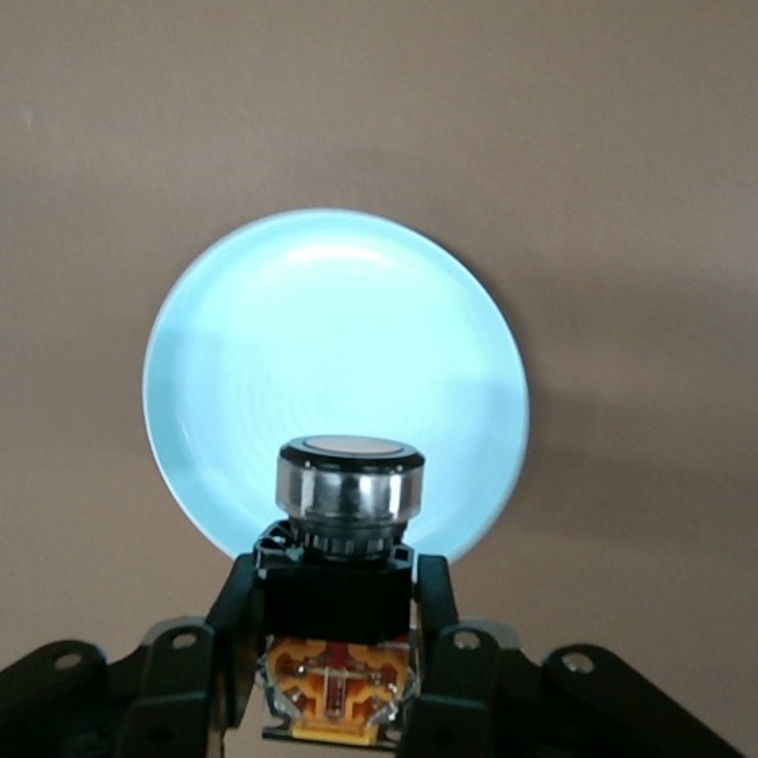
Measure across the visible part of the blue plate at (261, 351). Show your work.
True size ≈ 18.4 cm
Edges: (142, 380), (527, 386)
Size in the image = √((527 − 142)² + (386 − 380)²) = 385 px
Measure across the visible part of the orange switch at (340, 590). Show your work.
True size ≈ 3.4 cm
Edges: (263, 588), (413, 592)
Size in the image = √((413 − 263)² + (592 − 588)²) = 150 px
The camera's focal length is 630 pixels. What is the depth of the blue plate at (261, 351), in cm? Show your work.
Depth = focal length × true size / size in the image = 630 × 18.4 / 385 = 30.1 cm
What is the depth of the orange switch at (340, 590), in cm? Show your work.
Depth = focal length × true size / size in the image = 630 × 3.4 / 150 = 14.3 cm
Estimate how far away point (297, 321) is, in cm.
30.4
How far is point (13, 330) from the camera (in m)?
0.335
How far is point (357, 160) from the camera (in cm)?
29.2
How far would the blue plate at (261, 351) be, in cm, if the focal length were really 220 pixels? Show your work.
Depth = focal length × true size / size in the image = 220 × 18.4 / 385 = 10.5 cm
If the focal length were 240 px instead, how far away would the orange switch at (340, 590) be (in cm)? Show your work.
Depth = focal length × true size / size in the image = 240 × 3.4 / 150 = 5.4 cm
